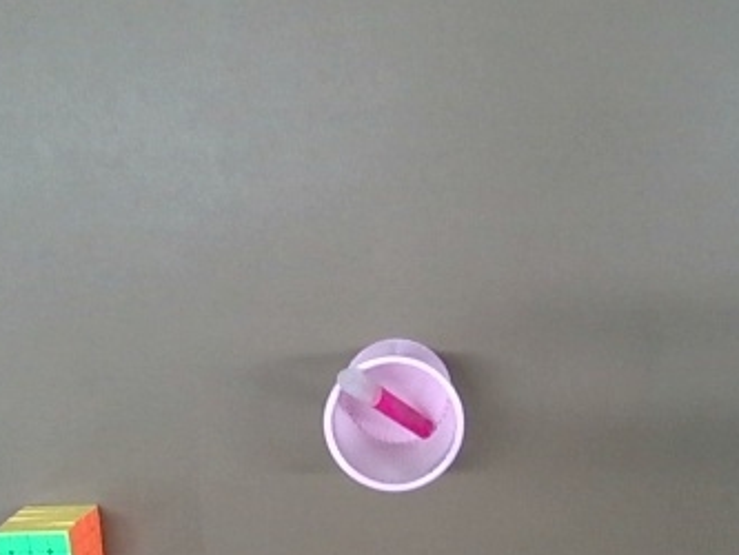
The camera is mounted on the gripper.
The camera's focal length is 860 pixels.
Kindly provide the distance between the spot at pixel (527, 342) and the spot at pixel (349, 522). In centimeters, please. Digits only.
19.5
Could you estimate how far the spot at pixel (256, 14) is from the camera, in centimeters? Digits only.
63.5
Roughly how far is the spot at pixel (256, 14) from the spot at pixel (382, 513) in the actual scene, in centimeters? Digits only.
38.2
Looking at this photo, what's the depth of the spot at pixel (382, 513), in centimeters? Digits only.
65.4
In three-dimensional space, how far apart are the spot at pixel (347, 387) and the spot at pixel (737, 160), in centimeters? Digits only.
32.7
